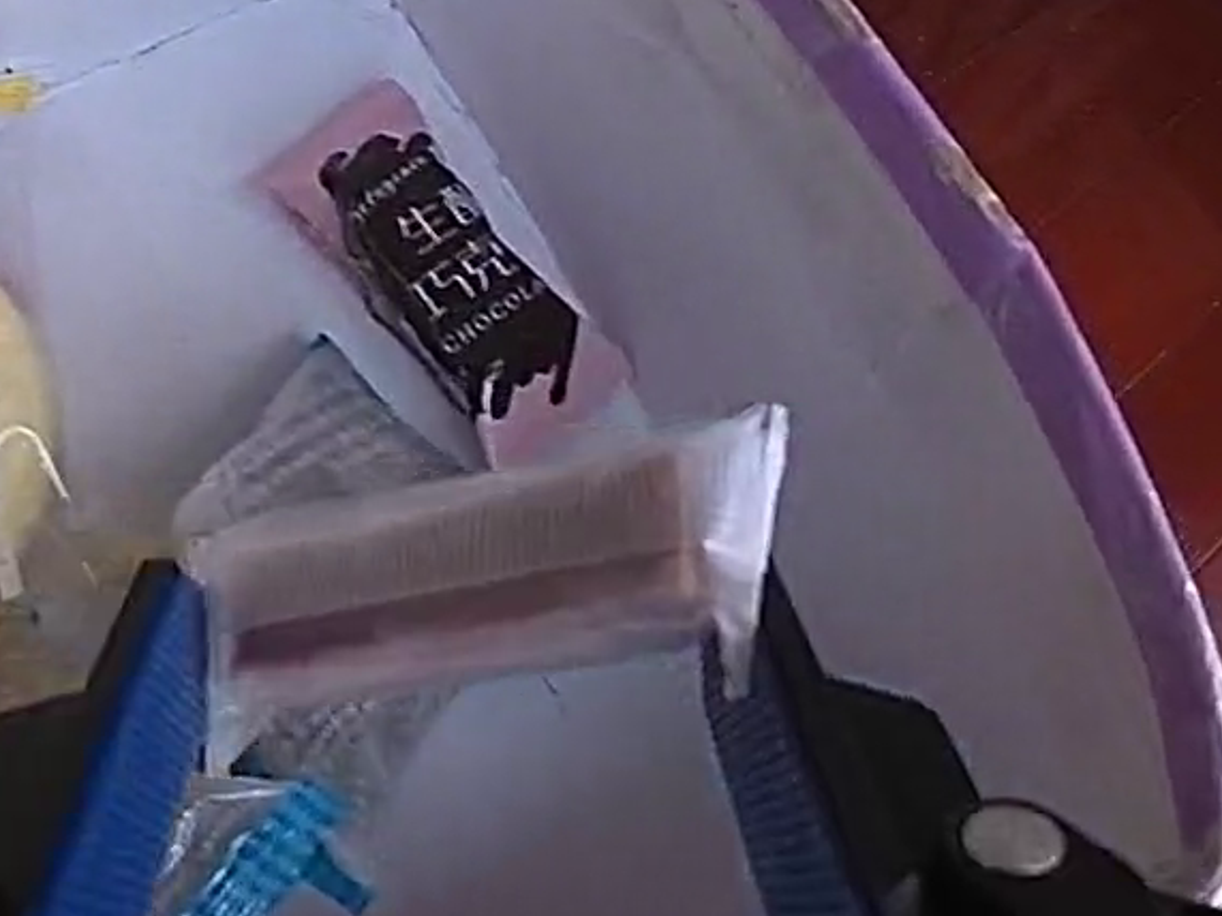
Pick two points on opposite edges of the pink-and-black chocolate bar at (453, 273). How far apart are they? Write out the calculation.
Actual size ≈ 2.8 cm
Opposite edges: (388, 326), (500, 236)
Size in pixels = √((500 − 388)² + (326 − 236)²) = 144 px
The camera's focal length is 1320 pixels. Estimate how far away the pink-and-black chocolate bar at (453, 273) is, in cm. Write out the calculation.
Distance from the camera = focal length × actual size / size in pixels = 1320 × 2.8 / 144 = 25.7 cm
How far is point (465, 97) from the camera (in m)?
0.290
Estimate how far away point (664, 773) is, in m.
0.238
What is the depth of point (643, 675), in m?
0.246
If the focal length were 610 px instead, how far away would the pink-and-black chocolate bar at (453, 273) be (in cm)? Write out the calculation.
Distance from the camera = focal length × actual size / size in pixels = 610 × 2.8 / 144 = 11.9 cm
